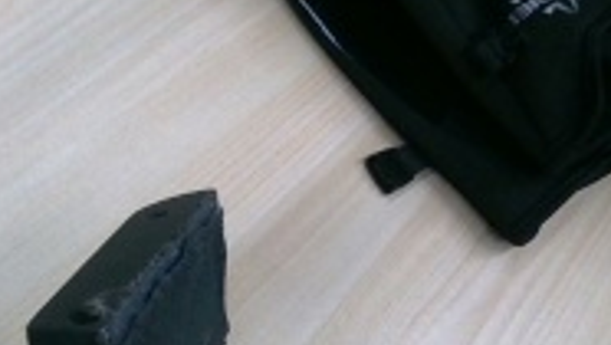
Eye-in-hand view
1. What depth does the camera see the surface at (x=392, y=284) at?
Somewhere near 0.212 m.
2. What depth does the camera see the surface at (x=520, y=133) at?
Somewhere near 0.231 m.
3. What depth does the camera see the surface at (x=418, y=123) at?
Somewhere near 0.232 m.
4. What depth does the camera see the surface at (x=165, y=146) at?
Somewhere near 0.207 m.
